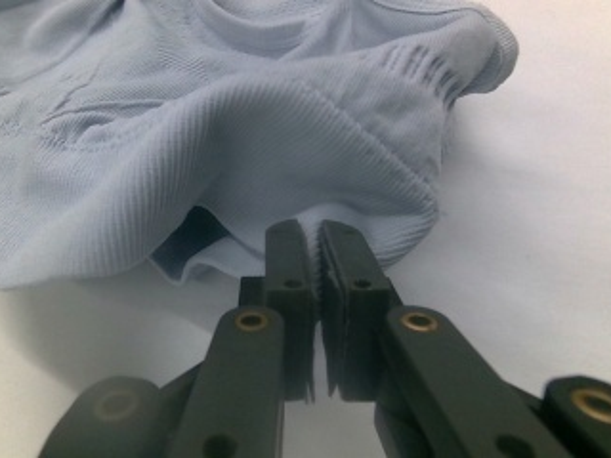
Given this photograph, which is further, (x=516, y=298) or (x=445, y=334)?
(x=516, y=298)

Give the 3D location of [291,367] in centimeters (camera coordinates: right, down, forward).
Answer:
(-0.3, 2.5, 7.6)

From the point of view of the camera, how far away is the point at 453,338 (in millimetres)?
67

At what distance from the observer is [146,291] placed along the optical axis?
0.158 metres

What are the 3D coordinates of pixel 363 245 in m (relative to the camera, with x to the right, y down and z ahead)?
(0.013, 0.004, 0.093)

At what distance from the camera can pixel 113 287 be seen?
0.522 feet

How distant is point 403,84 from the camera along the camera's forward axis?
0.104m

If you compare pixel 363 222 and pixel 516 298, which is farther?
pixel 516 298

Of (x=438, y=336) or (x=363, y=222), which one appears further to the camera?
(x=363, y=222)

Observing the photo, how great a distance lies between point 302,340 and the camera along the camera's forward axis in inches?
3.00

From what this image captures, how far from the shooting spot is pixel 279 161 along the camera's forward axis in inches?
4.19

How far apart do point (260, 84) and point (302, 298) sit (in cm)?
4.9

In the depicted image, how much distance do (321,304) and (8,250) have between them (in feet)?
0.305

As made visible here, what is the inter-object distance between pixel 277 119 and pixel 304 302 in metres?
0.044

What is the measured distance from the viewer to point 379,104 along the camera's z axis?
10.0 centimetres

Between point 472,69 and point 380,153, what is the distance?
5.5cm

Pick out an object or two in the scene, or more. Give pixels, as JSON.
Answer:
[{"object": "thin hem", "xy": [317, 224]}]

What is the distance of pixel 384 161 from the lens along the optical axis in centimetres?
9.9
